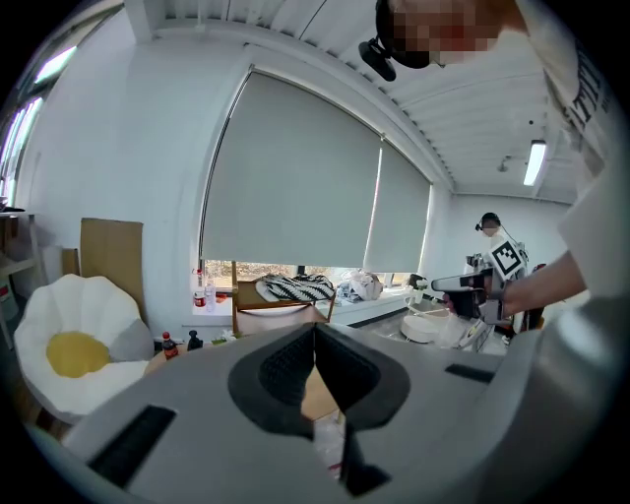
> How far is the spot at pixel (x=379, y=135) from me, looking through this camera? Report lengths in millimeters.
1582 mm
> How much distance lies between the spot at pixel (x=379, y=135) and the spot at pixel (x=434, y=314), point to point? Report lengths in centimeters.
233.1 cm
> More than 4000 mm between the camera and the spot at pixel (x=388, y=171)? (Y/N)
N
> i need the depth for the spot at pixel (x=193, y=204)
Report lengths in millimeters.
761 mm
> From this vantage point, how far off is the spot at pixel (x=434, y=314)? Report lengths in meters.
1.335 m
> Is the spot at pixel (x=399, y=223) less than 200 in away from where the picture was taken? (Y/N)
Y
